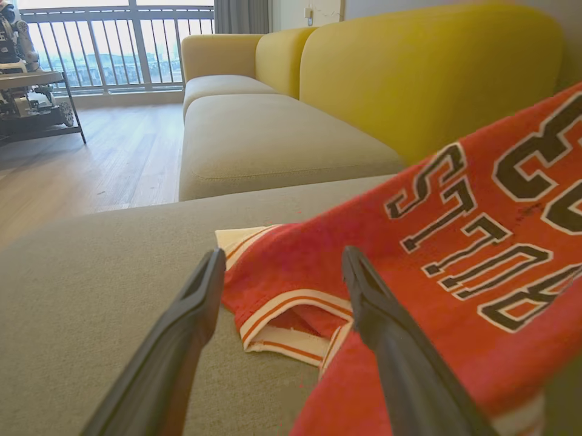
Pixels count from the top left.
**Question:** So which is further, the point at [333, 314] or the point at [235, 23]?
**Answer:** the point at [235, 23]

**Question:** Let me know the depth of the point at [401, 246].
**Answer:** 23.9 cm

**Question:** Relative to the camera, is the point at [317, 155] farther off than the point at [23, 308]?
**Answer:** yes

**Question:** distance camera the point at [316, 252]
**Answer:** 24.4 cm

